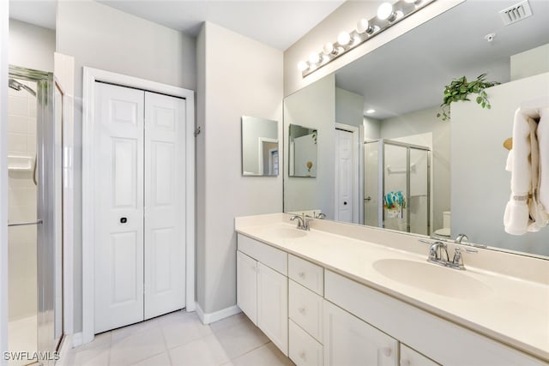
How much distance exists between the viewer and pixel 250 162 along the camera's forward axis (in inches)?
83.0

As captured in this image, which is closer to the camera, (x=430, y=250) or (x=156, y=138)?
(x=430, y=250)

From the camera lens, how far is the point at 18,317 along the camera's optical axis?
1.22 metres

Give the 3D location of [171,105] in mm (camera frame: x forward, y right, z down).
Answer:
(2035, -928, -699)

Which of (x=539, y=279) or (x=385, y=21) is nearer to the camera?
(x=539, y=279)

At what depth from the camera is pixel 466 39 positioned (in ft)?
3.69

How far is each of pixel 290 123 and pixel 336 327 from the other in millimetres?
1760

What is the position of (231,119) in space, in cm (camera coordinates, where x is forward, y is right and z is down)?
(200, -39, -57)

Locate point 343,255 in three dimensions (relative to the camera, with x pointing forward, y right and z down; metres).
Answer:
(1.25, 0.38, 0.40)

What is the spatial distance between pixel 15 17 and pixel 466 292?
344cm

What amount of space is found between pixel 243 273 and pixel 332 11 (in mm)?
2274

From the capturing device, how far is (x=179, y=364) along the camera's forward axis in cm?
146

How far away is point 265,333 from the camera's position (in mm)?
1583

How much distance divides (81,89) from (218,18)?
3.92ft

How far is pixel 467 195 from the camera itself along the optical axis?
3.69ft

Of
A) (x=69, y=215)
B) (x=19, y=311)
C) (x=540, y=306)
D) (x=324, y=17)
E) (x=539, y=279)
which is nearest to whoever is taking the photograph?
(x=540, y=306)

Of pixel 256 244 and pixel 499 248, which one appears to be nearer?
pixel 499 248

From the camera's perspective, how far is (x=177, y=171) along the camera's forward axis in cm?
205

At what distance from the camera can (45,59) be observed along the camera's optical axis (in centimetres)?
187

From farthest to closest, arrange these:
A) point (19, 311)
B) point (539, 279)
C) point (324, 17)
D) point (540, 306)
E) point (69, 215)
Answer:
point (324, 17) > point (69, 215) > point (19, 311) > point (539, 279) > point (540, 306)

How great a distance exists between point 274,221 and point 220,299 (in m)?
0.83

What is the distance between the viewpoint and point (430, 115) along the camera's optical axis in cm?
125

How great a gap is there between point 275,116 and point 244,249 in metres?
1.33
